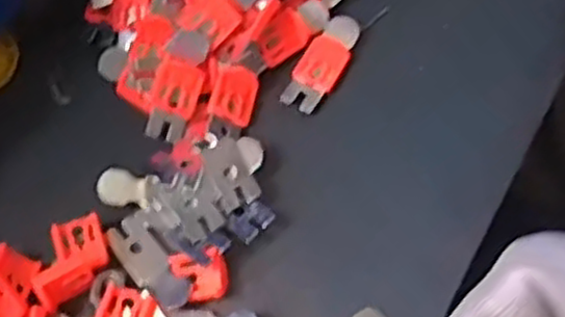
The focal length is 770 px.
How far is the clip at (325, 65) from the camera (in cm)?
44.0
